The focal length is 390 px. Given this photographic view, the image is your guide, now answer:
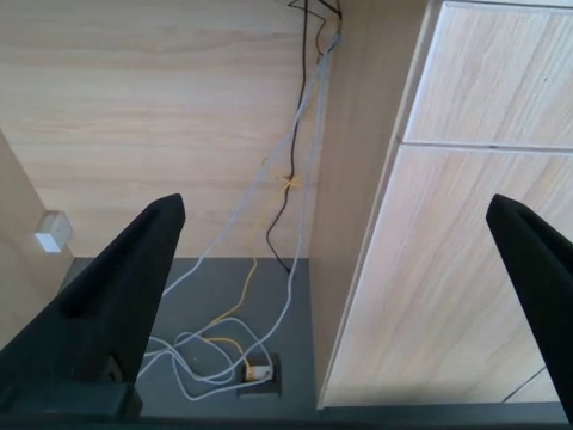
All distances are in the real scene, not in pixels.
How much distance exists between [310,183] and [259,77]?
0.293 metres

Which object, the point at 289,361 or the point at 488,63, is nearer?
the point at 488,63

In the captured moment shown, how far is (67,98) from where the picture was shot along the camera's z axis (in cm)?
87.5

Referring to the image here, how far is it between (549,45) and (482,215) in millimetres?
190

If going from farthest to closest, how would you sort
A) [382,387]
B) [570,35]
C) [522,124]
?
[382,387] → [522,124] → [570,35]

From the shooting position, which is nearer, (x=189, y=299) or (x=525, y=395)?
(x=525, y=395)

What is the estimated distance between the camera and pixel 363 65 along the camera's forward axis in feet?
1.696

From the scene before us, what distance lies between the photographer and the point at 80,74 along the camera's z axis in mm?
838

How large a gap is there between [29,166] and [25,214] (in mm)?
114

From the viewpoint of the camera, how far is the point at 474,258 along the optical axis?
1.642 ft

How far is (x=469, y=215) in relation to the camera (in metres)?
0.446

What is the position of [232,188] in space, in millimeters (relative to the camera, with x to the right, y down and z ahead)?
(-137, -63, 1034)

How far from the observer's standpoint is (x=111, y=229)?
1150 millimetres

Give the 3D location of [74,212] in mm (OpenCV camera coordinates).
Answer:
(-557, -5, 1100)

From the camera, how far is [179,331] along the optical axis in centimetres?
107.3

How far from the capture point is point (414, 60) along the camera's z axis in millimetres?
334

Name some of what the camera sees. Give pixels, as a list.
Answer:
- cupboard [496, 263]

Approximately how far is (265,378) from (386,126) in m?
0.785
